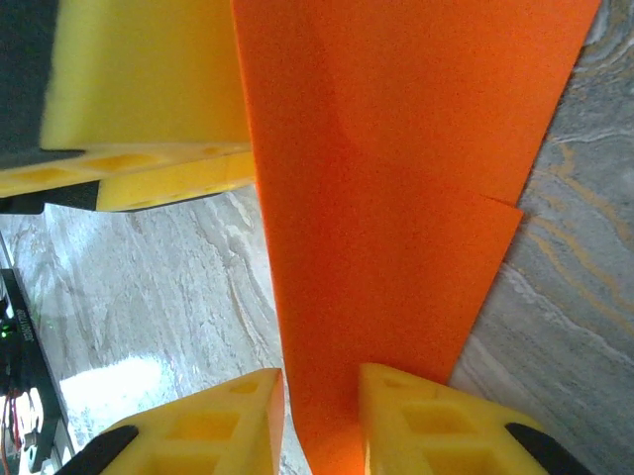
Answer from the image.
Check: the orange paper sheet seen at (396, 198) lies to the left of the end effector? no
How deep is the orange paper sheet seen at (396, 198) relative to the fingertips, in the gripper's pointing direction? roughly 1.1 centimetres
